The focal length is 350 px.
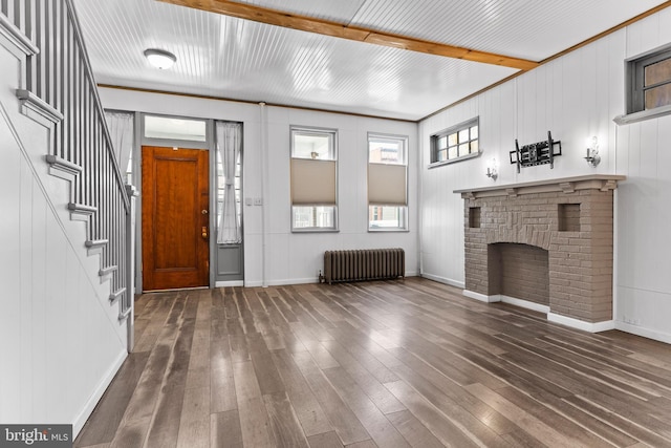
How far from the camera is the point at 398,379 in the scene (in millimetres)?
2598

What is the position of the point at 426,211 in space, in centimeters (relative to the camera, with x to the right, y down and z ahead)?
(190, -26, 724)

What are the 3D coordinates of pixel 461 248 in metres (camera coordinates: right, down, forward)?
(2.24, 0.43, 6.14)

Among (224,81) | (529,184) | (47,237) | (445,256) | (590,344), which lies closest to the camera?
(47,237)

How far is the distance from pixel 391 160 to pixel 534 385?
5599mm

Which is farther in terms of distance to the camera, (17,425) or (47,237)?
(47,237)

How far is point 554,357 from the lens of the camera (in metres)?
3.01

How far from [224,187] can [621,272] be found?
5.78m

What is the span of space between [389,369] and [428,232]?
476 centimetres

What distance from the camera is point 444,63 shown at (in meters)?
4.80

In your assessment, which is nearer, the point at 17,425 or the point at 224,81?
the point at 17,425

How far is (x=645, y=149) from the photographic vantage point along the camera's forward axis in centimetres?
355

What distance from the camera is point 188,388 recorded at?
2467 mm

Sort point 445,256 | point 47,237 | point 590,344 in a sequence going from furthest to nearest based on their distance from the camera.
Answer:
1. point 445,256
2. point 590,344
3. point 47,237

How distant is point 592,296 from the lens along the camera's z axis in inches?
146

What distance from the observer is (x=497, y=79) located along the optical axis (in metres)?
5.27

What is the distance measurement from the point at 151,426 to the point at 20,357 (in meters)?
0.90

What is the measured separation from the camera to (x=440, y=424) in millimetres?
2018

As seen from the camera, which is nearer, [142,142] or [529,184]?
[529,184]

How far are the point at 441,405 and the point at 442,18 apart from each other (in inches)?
147

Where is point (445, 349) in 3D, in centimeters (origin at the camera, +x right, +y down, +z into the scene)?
(101, 116, 318)

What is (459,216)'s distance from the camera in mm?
6195

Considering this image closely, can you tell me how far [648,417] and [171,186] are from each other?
637 cm
